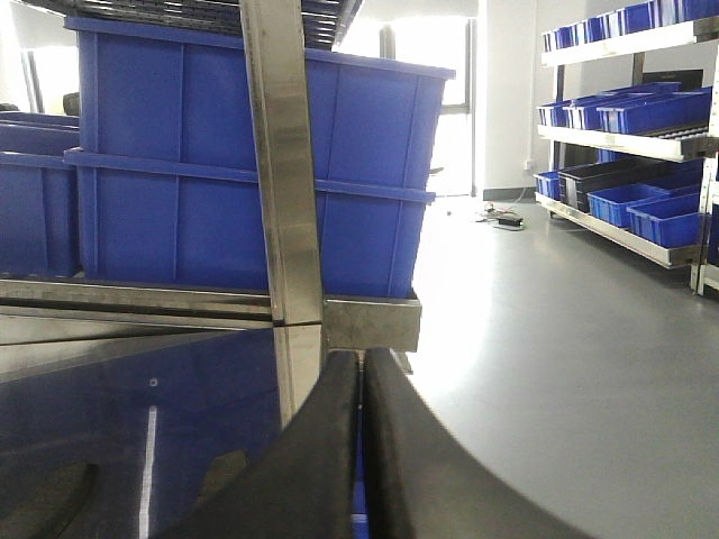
The depth at the point at <290, 407> is 0.534 m.
Of the point at <57, 361> and the point at <654, 350>, the camera is closer to the point at <57, 361>.
The estimated depth of the point at <340, 258> from the camera is 0.758 m.
The point at <56, 170> has a depth from the camera of 0.726 m.
